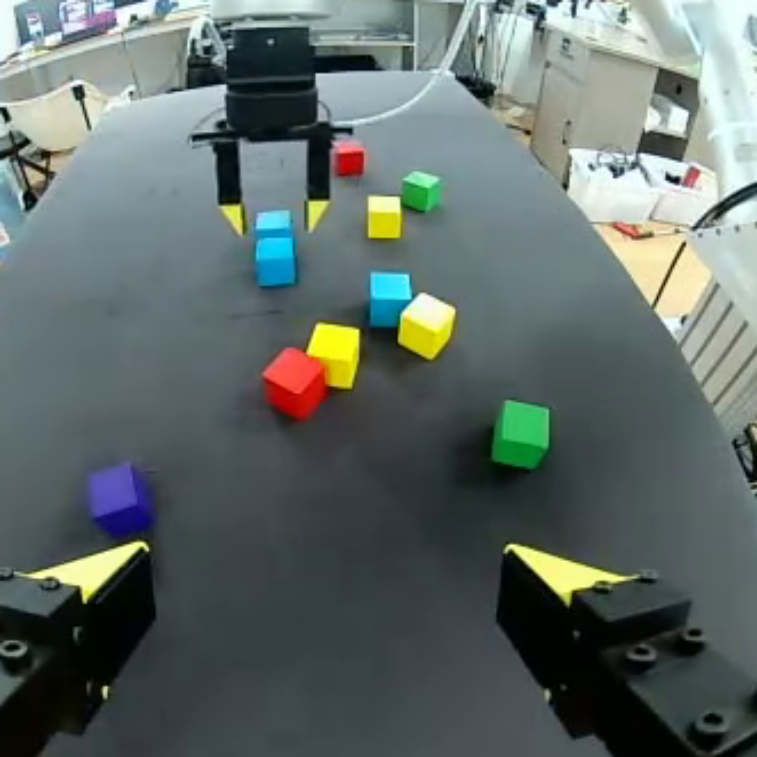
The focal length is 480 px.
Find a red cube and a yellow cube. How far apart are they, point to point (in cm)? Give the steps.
Red cube: at (293, 378), depth ~ 30.6 cm
Yellow cube: at (335, 344), depth ~ 32.2 cm
Gap in the image plane ~ 3.5 cm
Depth gap = 32.2 - 30.6 = 1.6 cm
Straight-line distance = sqrt(gap in the image plane**2 + depth gap**2) = sqrt(3.5**2 + 1.6**2) = 3.8 cm
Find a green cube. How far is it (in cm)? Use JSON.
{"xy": [522, 428], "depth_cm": 27.4}
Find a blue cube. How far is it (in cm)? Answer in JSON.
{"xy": [389, 291], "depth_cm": 35.3}
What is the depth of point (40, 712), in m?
0.05
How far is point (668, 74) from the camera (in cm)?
161.9
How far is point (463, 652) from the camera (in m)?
0.22
